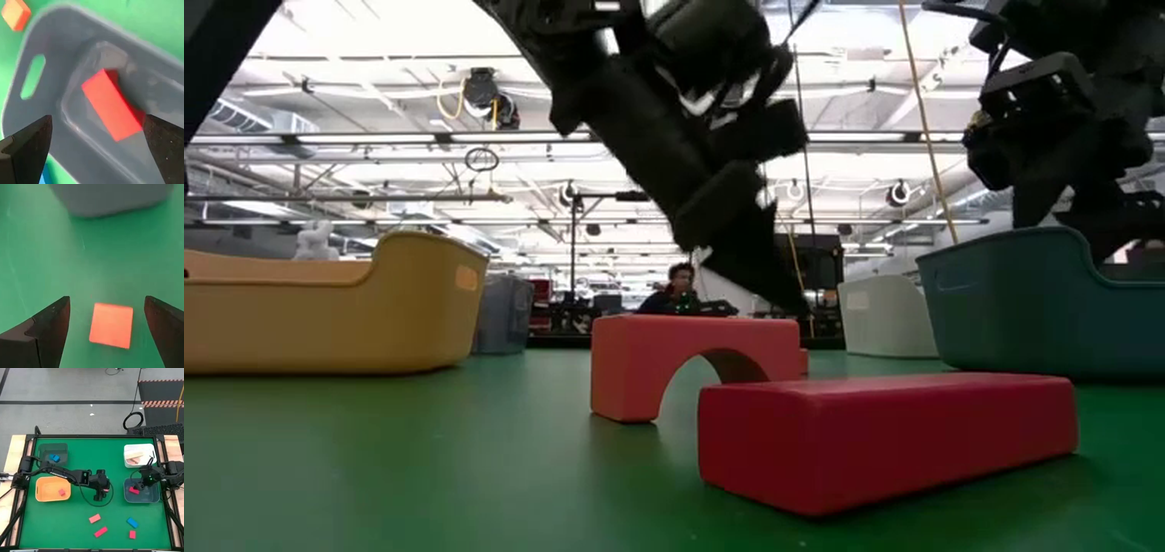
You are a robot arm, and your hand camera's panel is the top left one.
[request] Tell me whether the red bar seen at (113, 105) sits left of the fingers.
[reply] no
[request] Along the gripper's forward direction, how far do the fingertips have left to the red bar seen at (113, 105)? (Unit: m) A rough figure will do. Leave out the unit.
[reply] 0.04
